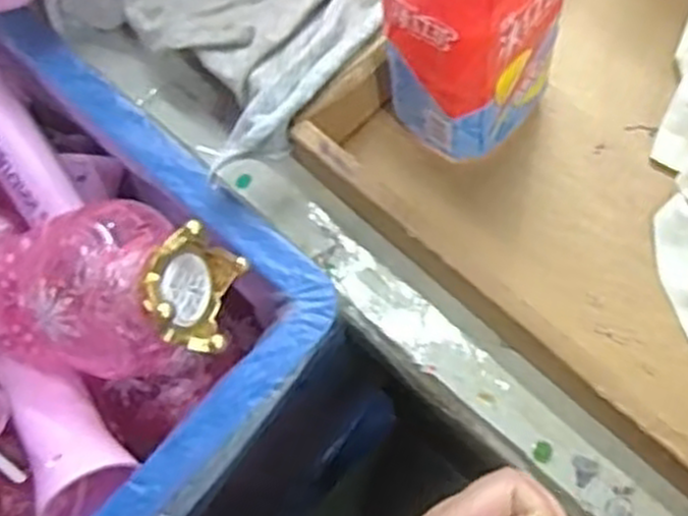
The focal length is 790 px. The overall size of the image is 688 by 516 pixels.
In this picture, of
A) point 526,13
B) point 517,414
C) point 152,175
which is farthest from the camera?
point 152,175

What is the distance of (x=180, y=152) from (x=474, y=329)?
205 mm

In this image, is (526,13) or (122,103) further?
(122,103)

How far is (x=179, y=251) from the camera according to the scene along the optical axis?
42.3cm

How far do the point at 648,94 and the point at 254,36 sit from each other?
0.250 metres

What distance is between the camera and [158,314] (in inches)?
16.01

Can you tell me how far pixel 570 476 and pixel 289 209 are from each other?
0.225 m

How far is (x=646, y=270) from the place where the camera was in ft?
1.452

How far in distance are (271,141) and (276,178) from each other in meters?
0.057

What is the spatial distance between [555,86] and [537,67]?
0.067m

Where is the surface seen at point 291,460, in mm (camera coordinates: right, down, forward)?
(-33, 143, 603)

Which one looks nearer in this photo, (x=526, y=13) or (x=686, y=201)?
(x=526, y=13)

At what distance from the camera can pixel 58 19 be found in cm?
53.6

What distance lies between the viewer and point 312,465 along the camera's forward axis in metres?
0.668

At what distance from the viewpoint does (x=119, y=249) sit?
42.6 centimetres

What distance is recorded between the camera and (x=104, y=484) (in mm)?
458

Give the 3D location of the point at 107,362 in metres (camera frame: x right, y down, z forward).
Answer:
(-0.117, 0.052, 0.445)

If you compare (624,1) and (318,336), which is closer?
(318,336)

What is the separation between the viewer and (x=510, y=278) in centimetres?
45.2

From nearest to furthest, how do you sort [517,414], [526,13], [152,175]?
[526,13], [517,414], [152,175]

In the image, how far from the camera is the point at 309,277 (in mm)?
456

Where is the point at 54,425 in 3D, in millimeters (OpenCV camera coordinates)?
(-147, 86, 465)

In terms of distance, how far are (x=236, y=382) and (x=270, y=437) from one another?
0.087 meters
